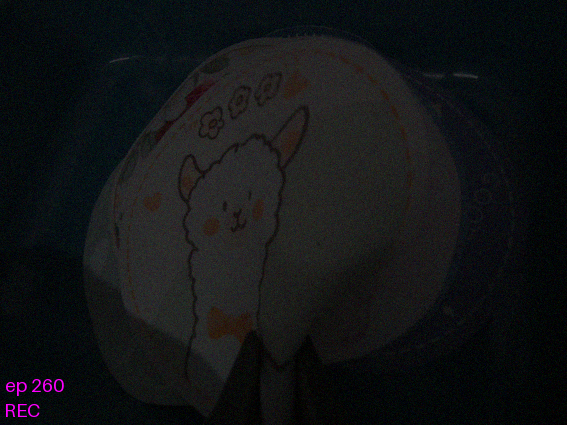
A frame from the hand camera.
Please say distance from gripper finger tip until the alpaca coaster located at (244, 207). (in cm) ~5.7 cm.
